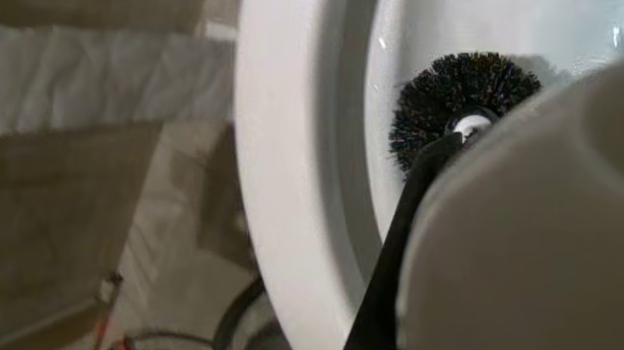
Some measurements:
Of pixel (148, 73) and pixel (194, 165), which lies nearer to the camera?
Pixel (148, 73)
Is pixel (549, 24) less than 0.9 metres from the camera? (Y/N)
Y
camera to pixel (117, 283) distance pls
1.046 metres
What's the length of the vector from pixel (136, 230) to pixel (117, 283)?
0.094 metres
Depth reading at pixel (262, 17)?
0.311 metres
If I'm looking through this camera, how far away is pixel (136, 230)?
1.016 metres
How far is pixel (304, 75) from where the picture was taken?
0.307 metres
